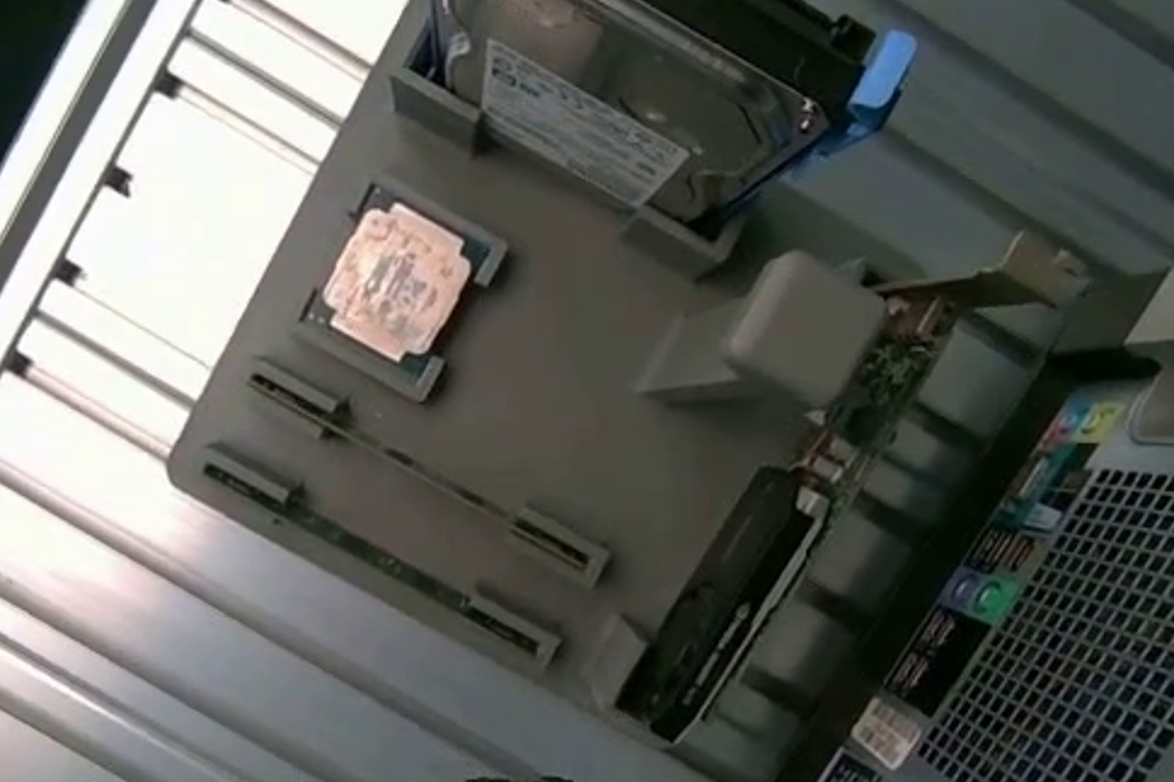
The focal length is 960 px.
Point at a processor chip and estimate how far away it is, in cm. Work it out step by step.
Pixel: (400, 272)
Edges: (364, 343), (429, 221)
Size in the image = √((429 − 364)² + (343 − 221)²) = 138 px
Real size ≈ 4.8 cm
Depth = focal length × real size ÷ size in the image = 960 × 4.8 ÷ 138 = 33.4 cm
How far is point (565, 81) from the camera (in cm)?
25.0
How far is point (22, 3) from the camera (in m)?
1.10
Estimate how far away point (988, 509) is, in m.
0.35
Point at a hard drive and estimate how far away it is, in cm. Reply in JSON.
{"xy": [620, 54], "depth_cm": 21.8}
